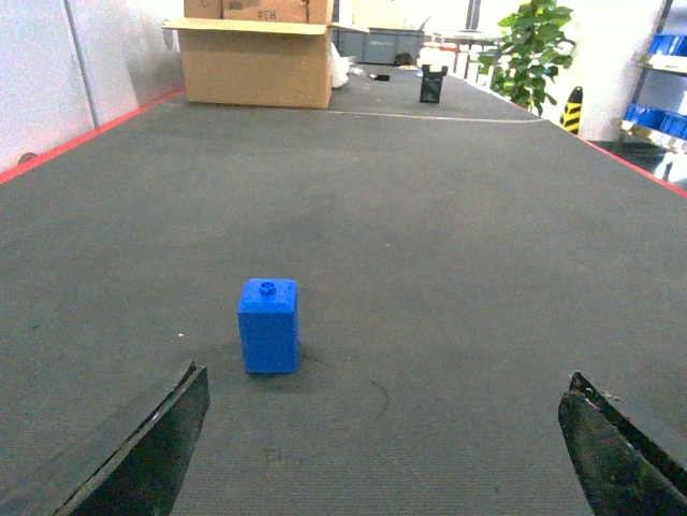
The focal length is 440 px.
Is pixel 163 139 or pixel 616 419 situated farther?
pixel 163 139

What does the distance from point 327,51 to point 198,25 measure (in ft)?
1.237

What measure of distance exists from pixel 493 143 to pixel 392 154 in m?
0.317

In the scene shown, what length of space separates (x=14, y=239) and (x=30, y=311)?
20.1 centimetres

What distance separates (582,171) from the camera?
3.182 feet

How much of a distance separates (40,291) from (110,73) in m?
0.909

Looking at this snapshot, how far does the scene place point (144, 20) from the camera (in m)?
1.347

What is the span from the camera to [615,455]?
8.2 centimetres

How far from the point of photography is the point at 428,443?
0.331 meters

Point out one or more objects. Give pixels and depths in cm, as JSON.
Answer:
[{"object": "red strip", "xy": [86, 134], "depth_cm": 105.3}]

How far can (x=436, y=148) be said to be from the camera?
1.079 m

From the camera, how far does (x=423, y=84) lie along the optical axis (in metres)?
1.609

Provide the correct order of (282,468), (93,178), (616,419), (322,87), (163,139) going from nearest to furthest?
(616,419)
(282,468)
(93,178)
(163,139)
(322,87)

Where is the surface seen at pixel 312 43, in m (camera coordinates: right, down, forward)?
(-0.125, -0.689, 1.315)

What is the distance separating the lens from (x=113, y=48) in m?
1.159

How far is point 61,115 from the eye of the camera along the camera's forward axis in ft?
3.213

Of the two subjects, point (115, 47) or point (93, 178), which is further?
point (115, 47)

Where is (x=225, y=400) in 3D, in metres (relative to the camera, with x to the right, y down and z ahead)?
(-0.106, 0.109, 0.358)
